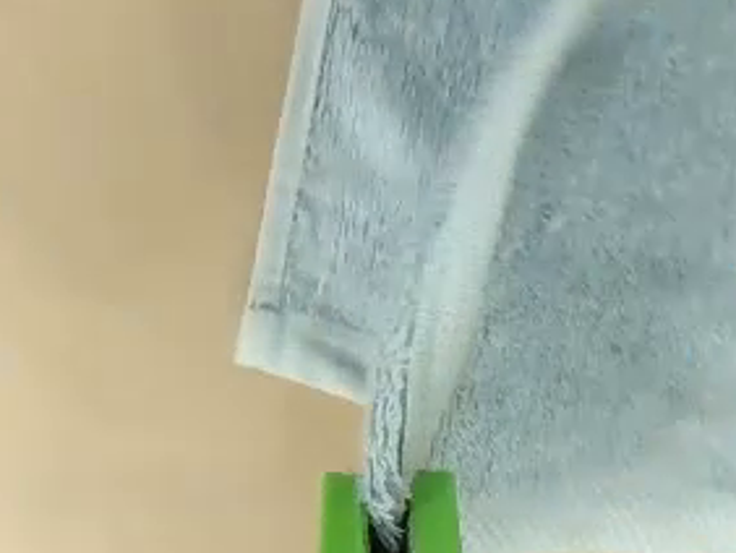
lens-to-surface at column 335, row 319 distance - 8.9in.
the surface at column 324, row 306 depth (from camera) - 8.9in.
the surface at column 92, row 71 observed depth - 8.8in.
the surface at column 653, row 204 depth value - 7.6in.
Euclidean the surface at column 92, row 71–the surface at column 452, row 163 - 3.6in.
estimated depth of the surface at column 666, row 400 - 8.1in.
